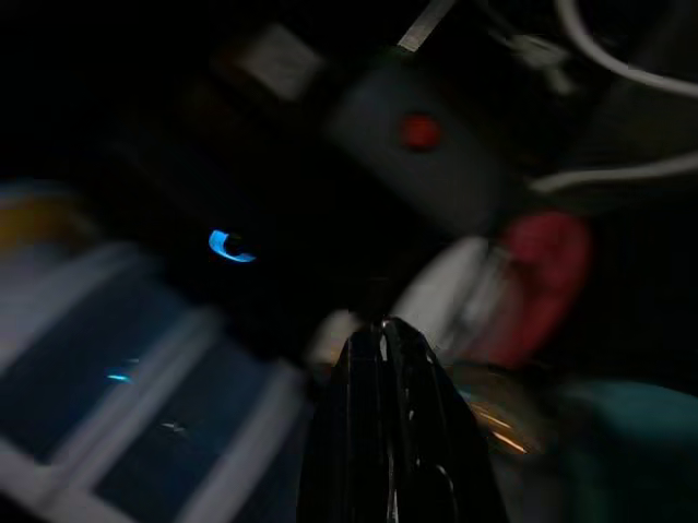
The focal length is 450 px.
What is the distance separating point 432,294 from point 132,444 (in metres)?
0.289

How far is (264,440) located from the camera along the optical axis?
367 millimetres

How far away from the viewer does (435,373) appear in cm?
8.6

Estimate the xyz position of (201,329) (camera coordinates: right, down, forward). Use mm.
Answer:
(-132, 61, 398)

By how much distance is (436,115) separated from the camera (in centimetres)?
48.0

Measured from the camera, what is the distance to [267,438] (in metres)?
0.369

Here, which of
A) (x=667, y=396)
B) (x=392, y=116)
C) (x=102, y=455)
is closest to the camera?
(x=667, y=396)

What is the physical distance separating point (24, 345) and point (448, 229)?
1.400 feet

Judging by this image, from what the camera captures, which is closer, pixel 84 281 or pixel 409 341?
pixel 409 341

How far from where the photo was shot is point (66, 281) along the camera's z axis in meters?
0.395

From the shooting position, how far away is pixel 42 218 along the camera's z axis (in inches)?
16.56

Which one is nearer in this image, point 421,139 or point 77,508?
point 77,508

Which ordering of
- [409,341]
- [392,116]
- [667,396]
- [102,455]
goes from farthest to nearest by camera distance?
[392,116]
[102,455]
[667,396]
[409,341]

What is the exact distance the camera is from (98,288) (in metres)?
0.411

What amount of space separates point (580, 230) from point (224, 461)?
0.342 metres

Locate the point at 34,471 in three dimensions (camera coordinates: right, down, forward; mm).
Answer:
(-229, 153, 323)

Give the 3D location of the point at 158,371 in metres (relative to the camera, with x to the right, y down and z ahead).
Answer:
(-0.153, 0.089, 0.355)

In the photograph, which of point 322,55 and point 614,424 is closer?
point 614,424

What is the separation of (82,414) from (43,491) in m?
0.058

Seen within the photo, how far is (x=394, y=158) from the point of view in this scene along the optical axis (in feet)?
1.597

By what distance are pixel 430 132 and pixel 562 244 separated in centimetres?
19.0

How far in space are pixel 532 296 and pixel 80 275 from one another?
15.55 inches

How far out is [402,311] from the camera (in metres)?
0.457
